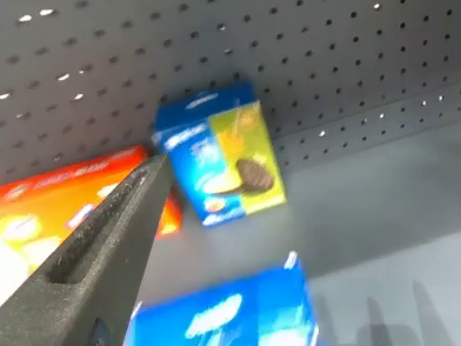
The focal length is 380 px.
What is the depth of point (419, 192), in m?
0.43
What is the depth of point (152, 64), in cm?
35.5
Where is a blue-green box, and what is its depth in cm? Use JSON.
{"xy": [222, 153], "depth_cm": 37.5}
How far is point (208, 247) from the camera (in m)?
0.41
